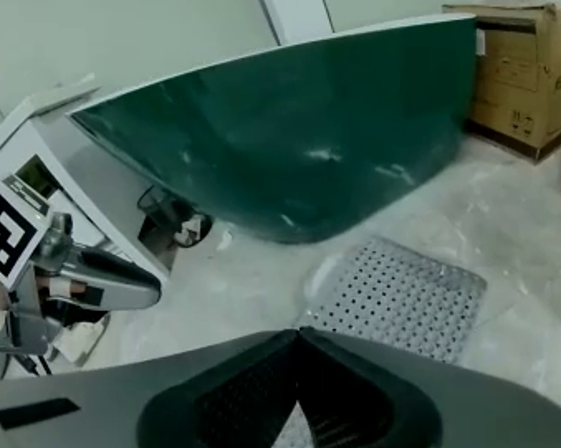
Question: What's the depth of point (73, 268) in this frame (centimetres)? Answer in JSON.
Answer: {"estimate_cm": 19.5}

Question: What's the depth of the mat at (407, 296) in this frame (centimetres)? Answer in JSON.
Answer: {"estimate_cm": 55.6}

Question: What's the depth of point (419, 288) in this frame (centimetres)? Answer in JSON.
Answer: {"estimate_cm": 55.6}

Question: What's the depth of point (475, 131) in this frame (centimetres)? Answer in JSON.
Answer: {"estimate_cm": 84.2}

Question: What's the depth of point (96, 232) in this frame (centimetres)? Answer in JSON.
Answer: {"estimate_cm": 76.4}

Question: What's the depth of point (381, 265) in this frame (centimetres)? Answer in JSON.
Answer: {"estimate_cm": 63.3}

